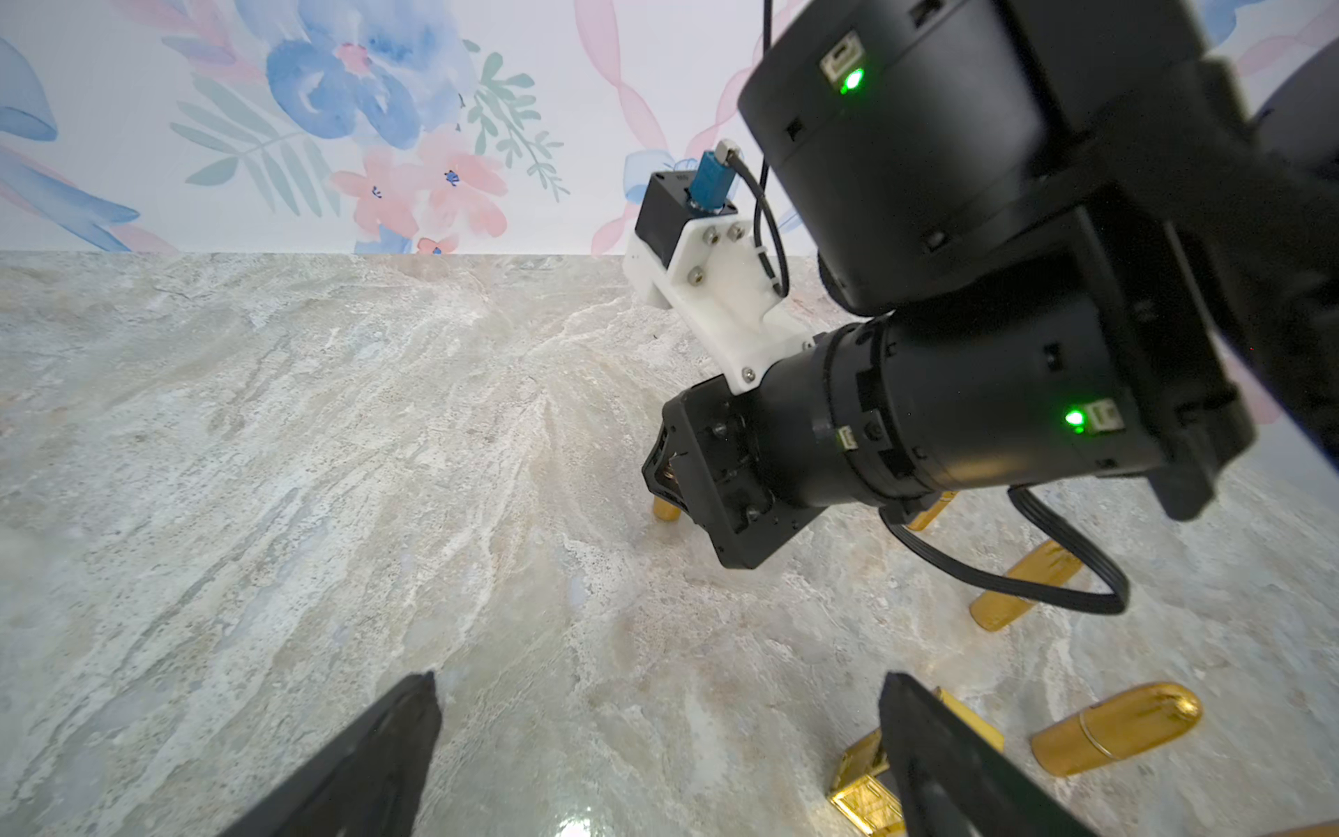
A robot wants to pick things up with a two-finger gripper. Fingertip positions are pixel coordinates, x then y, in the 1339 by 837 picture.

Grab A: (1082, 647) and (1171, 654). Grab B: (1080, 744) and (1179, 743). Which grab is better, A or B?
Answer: B

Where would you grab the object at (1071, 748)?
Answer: [[1057, 674], [1193, 791]]

